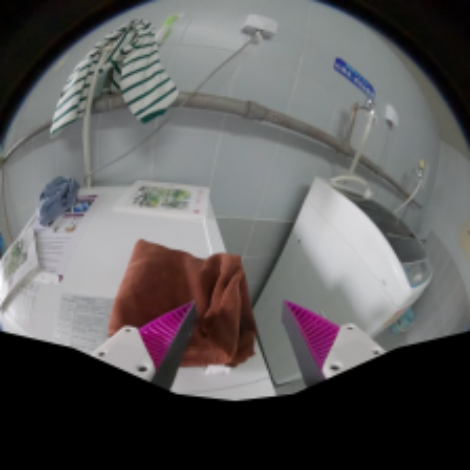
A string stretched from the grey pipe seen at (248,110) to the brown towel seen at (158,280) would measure 17.3 inches.
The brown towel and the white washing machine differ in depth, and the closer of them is the brown towel.
